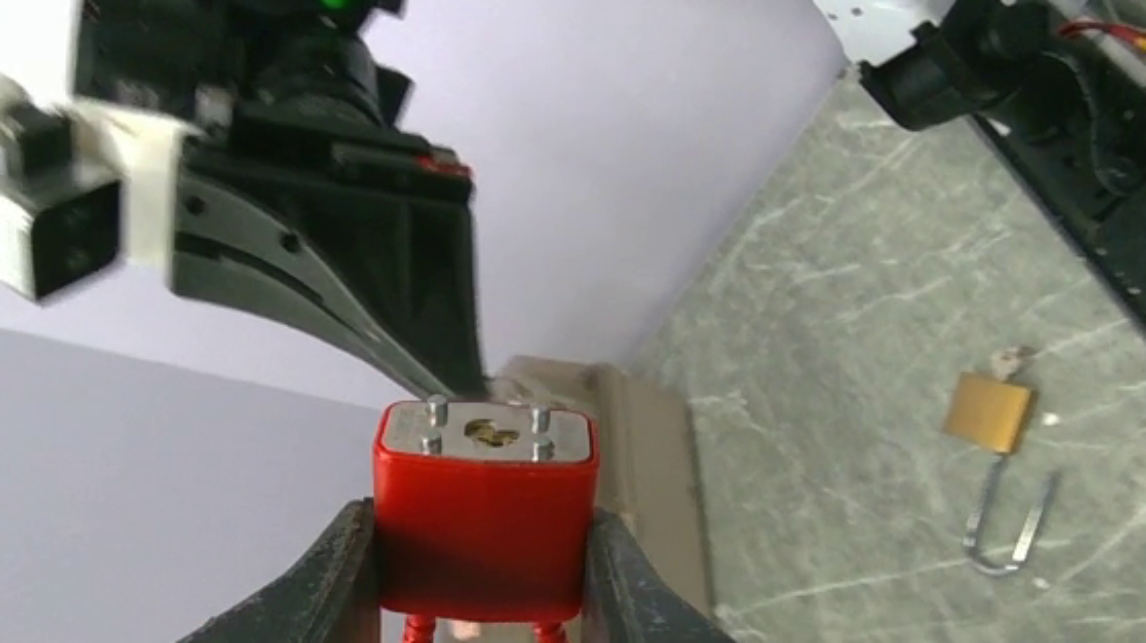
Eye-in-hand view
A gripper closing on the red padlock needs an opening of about 32 millimetres.
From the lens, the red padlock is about 127 millimetres away.
